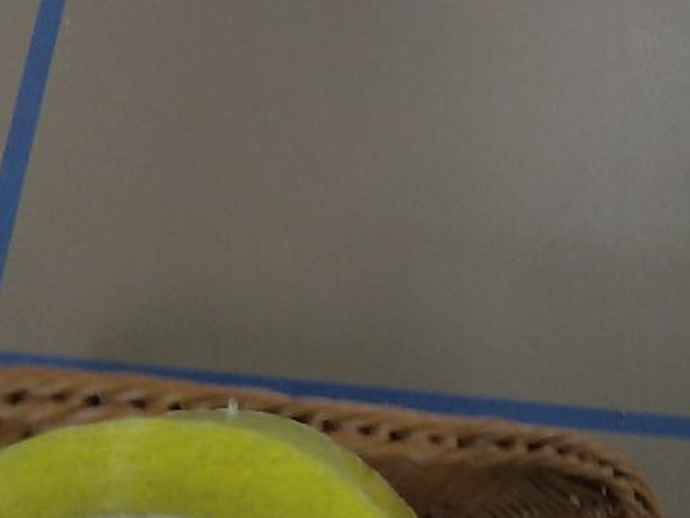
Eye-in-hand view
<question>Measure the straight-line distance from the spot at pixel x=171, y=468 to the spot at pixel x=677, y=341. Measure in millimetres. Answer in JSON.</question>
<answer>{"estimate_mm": 302}</answer>
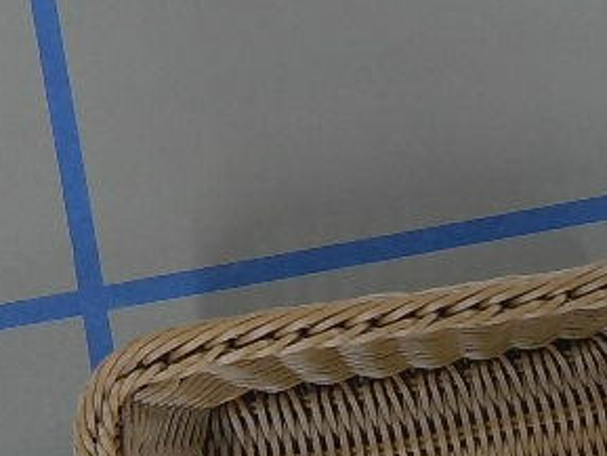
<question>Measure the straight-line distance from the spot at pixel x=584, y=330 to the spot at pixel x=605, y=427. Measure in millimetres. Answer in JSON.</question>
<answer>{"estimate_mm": 43}</answer>
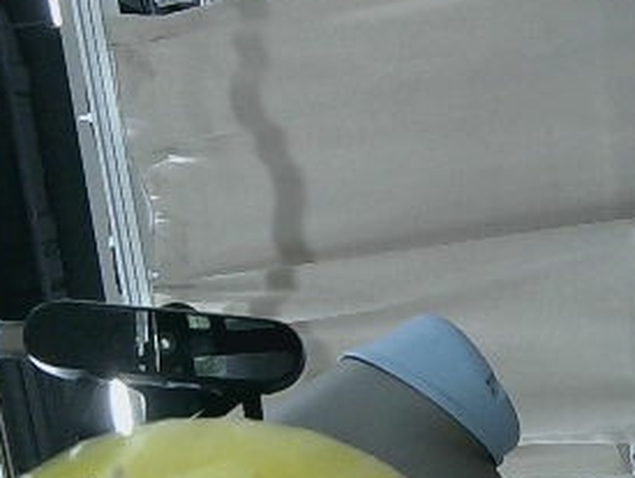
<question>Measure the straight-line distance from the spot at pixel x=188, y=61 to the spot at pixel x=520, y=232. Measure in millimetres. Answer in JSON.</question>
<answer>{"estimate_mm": 669}</answer>
